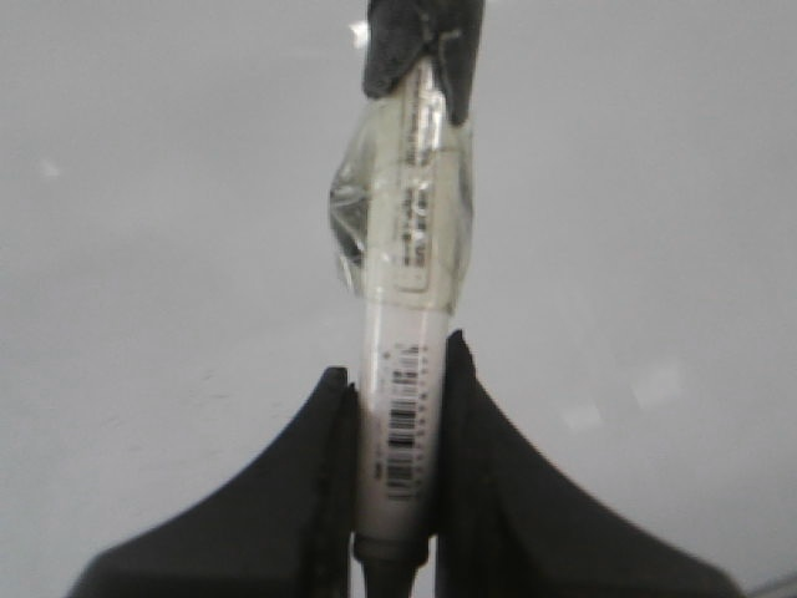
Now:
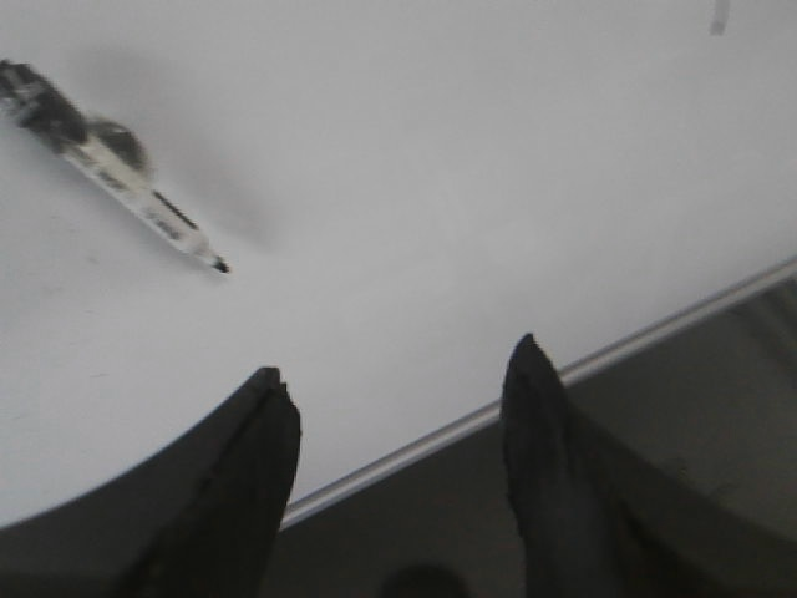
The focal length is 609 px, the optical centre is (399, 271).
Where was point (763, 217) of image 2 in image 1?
out of view
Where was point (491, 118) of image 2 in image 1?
[676, 328]
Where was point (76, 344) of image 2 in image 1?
hidden
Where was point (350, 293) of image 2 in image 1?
hidden
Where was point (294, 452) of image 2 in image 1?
on the gripper
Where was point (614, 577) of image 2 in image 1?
on the gripper
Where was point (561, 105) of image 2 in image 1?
[750, 315]
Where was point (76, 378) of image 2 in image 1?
hidden
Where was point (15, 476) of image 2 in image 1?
out of view
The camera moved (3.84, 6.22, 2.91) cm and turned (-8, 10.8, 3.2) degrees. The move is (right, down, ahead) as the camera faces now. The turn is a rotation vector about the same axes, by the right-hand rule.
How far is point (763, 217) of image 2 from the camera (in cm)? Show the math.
Match in image 1: out of view, so can't triangulate
Depth by eye ≈ 45.1 cm
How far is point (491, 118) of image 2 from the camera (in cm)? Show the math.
Match in image 1: (676, 328)
Lens distortion: small
Without the rotation = (676, 328) rotated by (8, -10.8, -3.2) degrees = (547, 230)
Shift in y = 230 - 118 = 112 px
Pixels from centre = 230 - 271 = -41 px
Depth = (focal length * move down - pixels from centre * move ahead) / shift = (609 * 6.22 - (-41) * 2.91) / 112 = (3787.98 - (-119.31)) / 112 = 3907.29 / 112 = 34.9 cm
